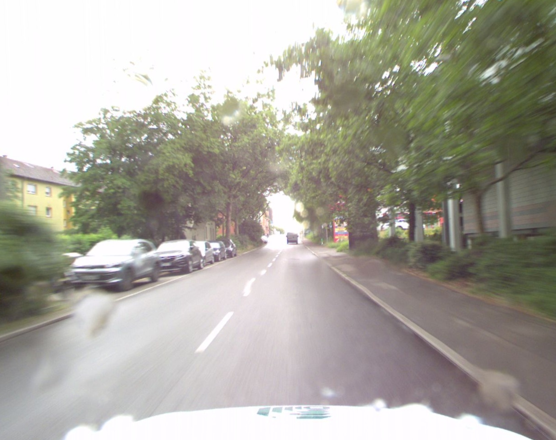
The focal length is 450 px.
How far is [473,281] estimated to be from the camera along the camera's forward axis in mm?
11423

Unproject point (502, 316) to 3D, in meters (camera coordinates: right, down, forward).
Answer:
(3.75, 1.58, 7.29)

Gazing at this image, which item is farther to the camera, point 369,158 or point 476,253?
point 369,158

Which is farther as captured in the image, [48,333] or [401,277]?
[401,277]

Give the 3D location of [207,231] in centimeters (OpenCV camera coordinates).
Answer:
(-951, 165, 6098)

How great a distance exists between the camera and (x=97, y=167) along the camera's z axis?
40945 millimetres

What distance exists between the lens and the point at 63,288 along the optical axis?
11.9 metres

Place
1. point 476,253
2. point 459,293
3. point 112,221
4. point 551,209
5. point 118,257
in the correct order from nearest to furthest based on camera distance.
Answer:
point 459,293
point 476,253
point 118,257
point 551,209
point 112,221

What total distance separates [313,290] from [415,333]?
19.8ft

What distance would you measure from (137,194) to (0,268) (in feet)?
93.8

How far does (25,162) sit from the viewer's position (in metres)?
63.0

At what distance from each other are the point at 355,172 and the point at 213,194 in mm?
20323

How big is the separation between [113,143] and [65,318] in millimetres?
30638

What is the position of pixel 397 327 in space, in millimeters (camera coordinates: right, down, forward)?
(2012, 1779, 7358)

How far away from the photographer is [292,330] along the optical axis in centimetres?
731

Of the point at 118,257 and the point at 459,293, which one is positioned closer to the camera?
the point at 459,293

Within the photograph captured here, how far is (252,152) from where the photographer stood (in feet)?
140

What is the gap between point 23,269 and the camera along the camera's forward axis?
7610 millimetres

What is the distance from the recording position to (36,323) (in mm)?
8079

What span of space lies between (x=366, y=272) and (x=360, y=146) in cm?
501

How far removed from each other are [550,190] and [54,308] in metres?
22.6

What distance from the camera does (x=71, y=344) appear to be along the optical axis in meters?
6.71

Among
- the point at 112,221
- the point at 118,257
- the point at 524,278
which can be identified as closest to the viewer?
the point at 524,278
